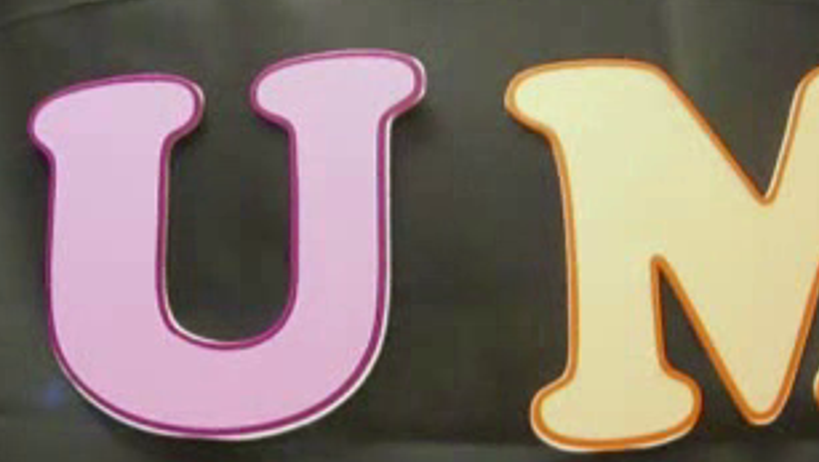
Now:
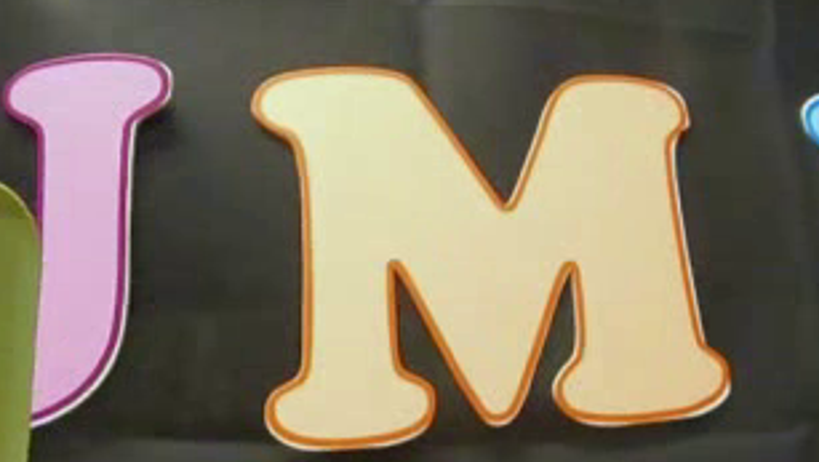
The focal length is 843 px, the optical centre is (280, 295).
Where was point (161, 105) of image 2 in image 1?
[415, 101]
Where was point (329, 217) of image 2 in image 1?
[590, 213]
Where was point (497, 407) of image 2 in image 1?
[760, 405]
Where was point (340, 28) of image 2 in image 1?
[584, 20]
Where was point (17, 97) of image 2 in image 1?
[265, 96]
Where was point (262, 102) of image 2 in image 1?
[516, 97]
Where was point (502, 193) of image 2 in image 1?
[760, 185]
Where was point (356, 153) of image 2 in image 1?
[614, 147]
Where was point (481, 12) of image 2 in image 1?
[721, 2]
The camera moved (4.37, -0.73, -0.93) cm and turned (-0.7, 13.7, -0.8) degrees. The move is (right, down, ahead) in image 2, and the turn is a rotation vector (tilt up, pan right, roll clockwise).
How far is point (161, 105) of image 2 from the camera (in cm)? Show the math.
Same point in image 1: (415, 101)
Lens distortion: too large to triangulate
Estimated depth ≈ 57.8 cm
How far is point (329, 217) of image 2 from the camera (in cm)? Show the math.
Same point in image 1: (590, 213)
Lens distortion: too large to triangulate
Estimated depth ≈ 58.0 cm
